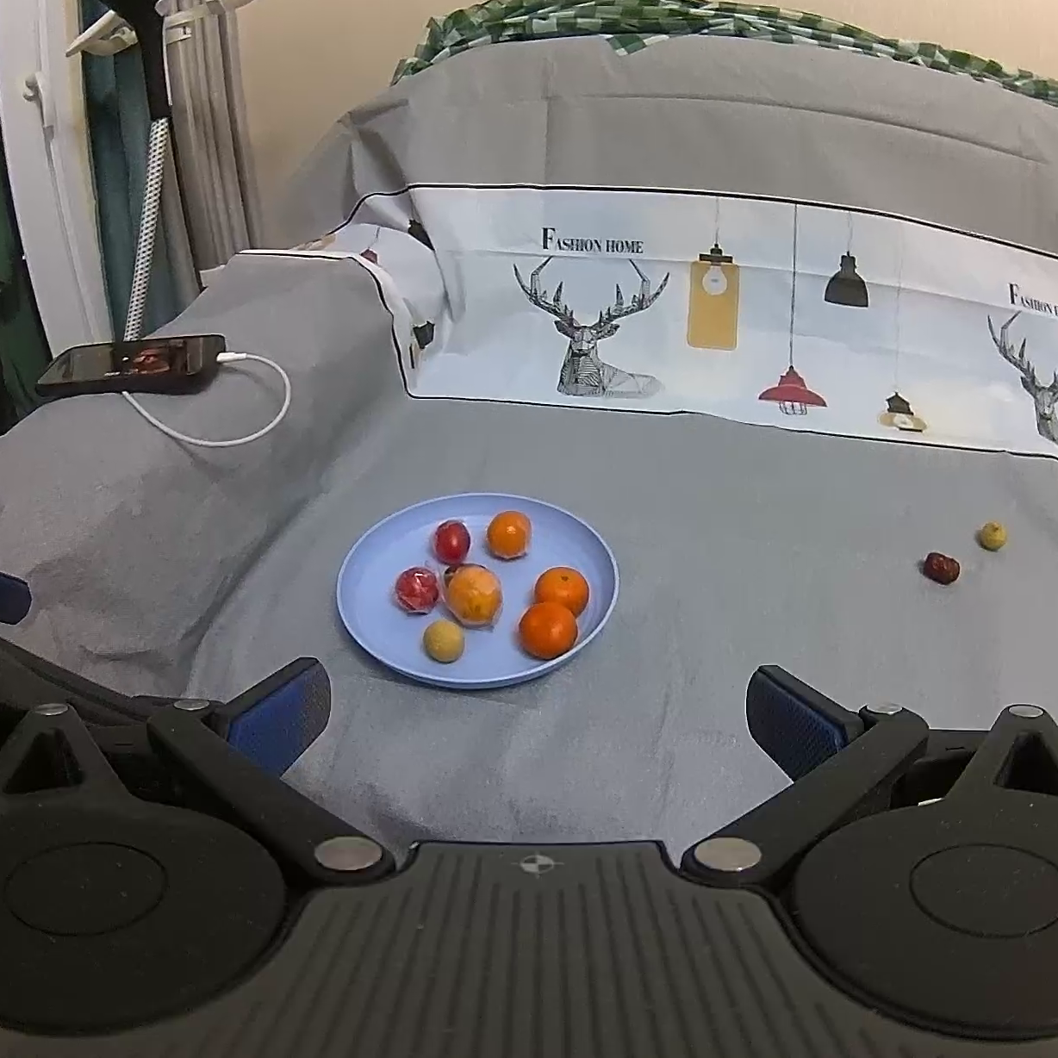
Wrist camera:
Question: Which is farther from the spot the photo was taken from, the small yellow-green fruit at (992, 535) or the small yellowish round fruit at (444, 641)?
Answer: I think the small yellow-green fruit.

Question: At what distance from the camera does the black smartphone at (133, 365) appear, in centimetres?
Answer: About 42.4 centimetres from the camera.

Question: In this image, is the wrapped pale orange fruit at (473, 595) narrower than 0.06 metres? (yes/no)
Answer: yes

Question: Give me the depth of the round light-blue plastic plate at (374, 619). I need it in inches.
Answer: It's roughly 17.5 inches from the lens.

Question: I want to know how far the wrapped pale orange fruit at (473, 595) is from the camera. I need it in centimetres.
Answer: It's 43.1 centimetres away.

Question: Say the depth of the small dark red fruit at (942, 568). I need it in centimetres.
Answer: Roughly 45.7 centimetres.

